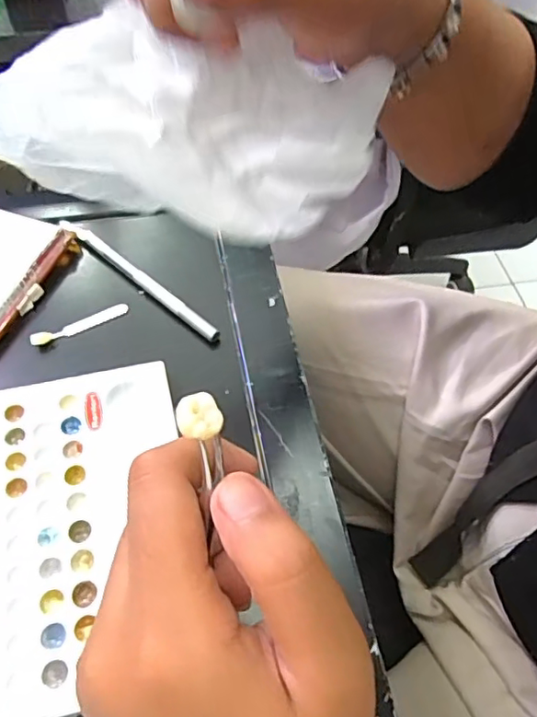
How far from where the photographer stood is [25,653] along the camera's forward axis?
0.726 ft

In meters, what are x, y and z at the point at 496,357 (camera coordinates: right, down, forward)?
(0.166, 0.000, 0.422)

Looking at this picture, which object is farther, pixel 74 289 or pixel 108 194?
pixel 74 289

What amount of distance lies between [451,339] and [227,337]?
0.181m

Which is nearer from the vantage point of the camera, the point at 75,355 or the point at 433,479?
the point at 75,355

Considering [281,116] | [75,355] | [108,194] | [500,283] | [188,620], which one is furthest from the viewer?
[500,283]

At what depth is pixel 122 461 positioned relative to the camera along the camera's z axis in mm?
269

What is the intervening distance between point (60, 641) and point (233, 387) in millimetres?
146

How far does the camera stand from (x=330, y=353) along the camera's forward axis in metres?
0.427

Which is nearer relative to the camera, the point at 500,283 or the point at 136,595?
the point at 136,595

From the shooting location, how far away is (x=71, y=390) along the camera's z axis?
29.1 centimetres

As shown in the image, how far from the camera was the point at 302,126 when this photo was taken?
229 millimetres

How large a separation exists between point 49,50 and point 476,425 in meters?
0.332

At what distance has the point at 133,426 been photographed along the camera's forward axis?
0.923 ft

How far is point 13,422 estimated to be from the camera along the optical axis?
11.01 inches

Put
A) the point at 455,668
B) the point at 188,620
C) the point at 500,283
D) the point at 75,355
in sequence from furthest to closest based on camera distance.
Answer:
the point at 500,283, the point at 455,668, the point at 75,355, the point at 188,620

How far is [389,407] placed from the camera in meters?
0.420

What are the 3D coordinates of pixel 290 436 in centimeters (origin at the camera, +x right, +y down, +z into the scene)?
(1.1, 3.9, 28.7)

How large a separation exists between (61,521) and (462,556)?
0.286m

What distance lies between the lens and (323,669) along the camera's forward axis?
0.411 feet

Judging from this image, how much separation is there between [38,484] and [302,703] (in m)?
0.180

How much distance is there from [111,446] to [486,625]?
273 mm

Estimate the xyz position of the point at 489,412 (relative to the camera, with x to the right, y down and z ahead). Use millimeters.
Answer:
(152, 37, 397)
